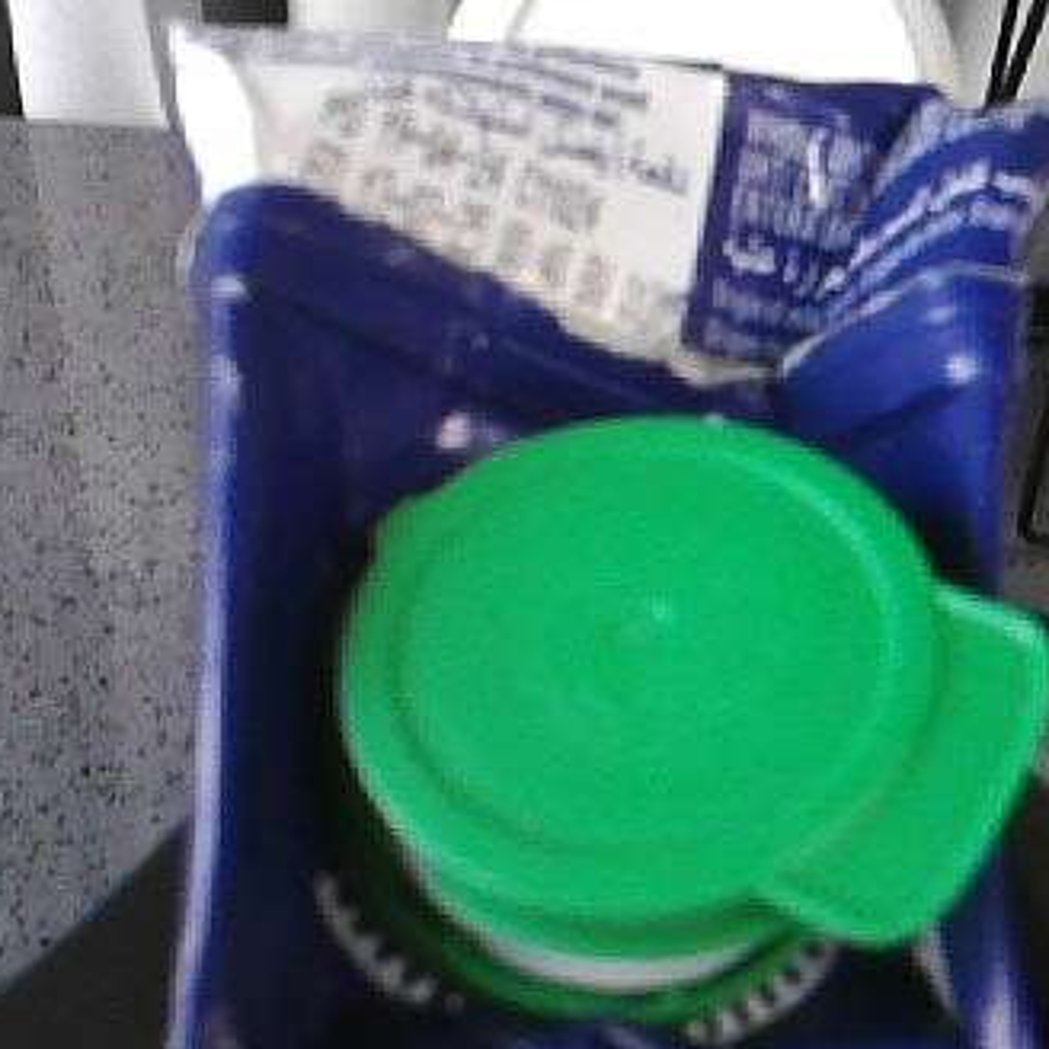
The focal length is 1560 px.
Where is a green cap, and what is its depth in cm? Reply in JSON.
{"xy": [663, 670], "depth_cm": 7.6}
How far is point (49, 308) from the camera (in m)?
0.42
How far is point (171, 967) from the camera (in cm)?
7.7
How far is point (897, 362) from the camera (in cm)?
8.7
